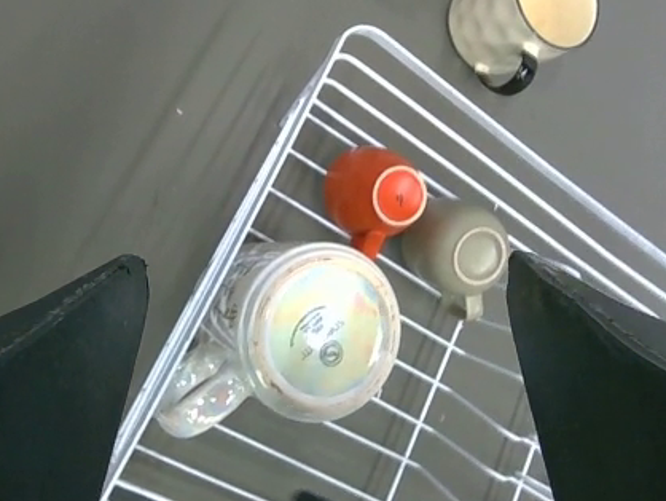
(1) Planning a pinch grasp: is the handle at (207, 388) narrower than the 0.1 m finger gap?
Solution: yes
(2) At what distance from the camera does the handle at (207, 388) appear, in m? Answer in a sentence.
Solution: The handle at (207, 388) lies at roughly 0.296 m from the camera.
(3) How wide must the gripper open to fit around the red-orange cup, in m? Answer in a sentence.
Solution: A gripper closing on the red-orange cup needs an opening of about 0.064 m.
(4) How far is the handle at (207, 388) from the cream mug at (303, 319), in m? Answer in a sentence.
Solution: As the crow flies, the handle at (207, 388) to the cream mug at (303, 319) is 0.056 m.
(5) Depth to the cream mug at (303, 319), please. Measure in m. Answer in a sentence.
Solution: From where the picture was taken, the cream mug at (303, 319) is about 0.295 m away.
